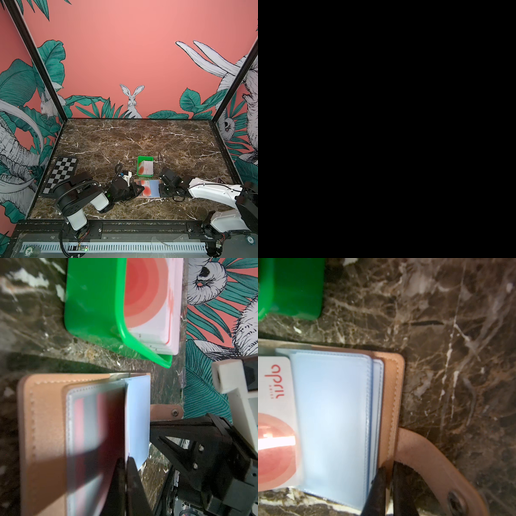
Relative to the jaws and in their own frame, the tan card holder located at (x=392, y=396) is 2mm to the right, 48mm up and 10mm forward.
